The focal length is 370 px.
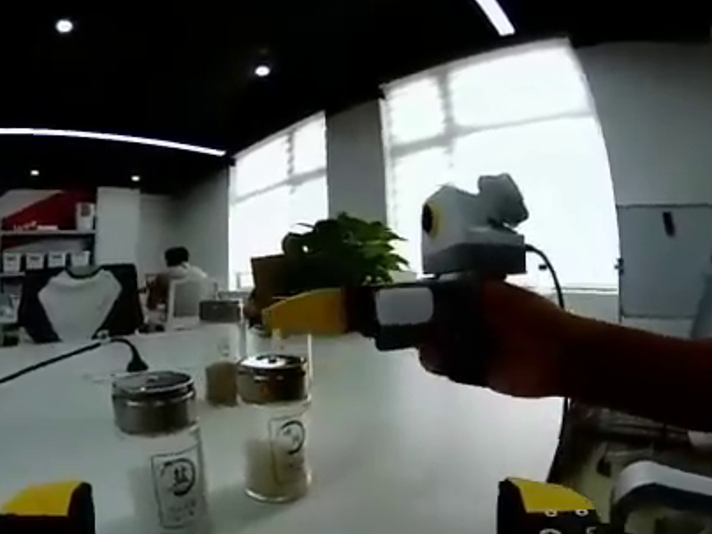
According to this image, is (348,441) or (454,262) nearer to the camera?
(454,262)

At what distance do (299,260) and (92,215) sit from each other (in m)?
4.518

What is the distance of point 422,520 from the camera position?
0.571 feet

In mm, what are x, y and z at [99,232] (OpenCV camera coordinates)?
(-3452, -604, 4177)

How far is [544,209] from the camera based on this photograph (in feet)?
7.225

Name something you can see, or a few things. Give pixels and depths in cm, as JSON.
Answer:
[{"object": "potted plant", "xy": [340, 248], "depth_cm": 105.8}]

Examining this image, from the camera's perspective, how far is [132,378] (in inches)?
6.10

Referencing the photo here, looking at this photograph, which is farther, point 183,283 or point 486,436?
point 183,283

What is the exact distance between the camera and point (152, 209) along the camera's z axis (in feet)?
16.096

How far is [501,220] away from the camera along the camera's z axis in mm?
240

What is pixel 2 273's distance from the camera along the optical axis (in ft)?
9.634

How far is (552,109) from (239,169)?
3.604 meters

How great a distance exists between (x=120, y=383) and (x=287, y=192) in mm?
3802

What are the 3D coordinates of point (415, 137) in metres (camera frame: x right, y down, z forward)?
(0.502, -1.050, 2.854)

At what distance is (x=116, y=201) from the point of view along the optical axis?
14.659 feet

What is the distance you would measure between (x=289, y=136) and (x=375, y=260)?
126.11 inches

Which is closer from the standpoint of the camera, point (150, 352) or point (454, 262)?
point (454, 262)

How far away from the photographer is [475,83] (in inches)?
98.79
